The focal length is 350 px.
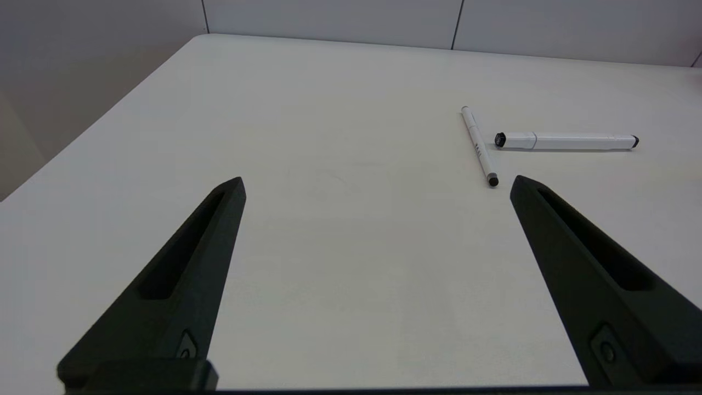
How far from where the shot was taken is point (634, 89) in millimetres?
503

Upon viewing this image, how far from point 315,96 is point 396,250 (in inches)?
9.82

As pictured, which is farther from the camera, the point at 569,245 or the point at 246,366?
the point at 246,366

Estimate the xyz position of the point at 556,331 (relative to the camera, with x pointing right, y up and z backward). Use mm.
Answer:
(119, -76, -207)

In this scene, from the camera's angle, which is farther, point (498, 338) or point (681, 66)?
point (681, 66)

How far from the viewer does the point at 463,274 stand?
0.775 ft

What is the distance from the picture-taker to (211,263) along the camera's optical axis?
8.7cm

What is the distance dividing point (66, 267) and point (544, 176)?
1.241 ft

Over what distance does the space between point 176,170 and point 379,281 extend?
0.200m

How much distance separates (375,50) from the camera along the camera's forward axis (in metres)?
0.558

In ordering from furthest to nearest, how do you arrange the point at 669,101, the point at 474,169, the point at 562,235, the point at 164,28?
the point at 164,28, the point at 669,101, the point at 474,169, the point at 562,235

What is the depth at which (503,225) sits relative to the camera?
0.901ft

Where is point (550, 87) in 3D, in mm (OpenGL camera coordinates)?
(271, 160, -490)

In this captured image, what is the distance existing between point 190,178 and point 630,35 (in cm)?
68.2

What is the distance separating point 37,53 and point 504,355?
2.688 ft

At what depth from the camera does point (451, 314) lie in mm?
212

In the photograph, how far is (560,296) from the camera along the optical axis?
0.302ft

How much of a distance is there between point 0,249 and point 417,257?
27.2 centimetres

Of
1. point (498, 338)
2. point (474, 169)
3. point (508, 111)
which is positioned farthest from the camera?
point (508, 111)

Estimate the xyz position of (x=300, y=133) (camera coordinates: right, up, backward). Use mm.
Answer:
(-57, 71, -359)

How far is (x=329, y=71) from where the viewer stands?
0.485m

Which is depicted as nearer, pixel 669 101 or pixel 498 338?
pixel 498 338

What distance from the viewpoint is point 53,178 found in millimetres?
282
